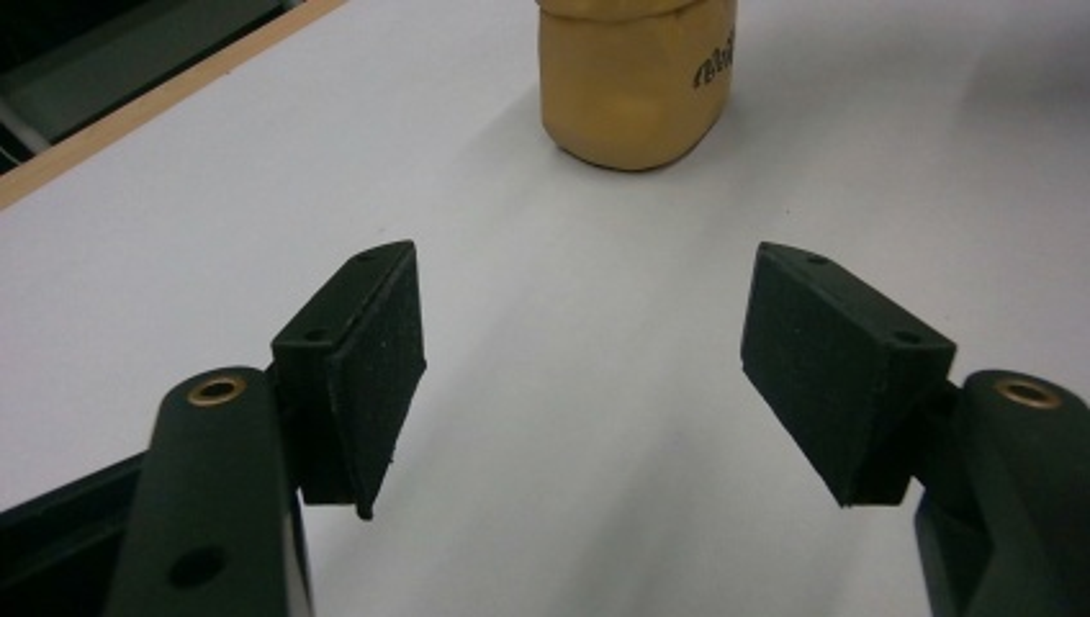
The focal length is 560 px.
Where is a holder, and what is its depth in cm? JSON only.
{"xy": [636, 78], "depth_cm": 19.5}
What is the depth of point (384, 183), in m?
0.25
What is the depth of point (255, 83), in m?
0.34
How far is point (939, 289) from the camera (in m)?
0.17
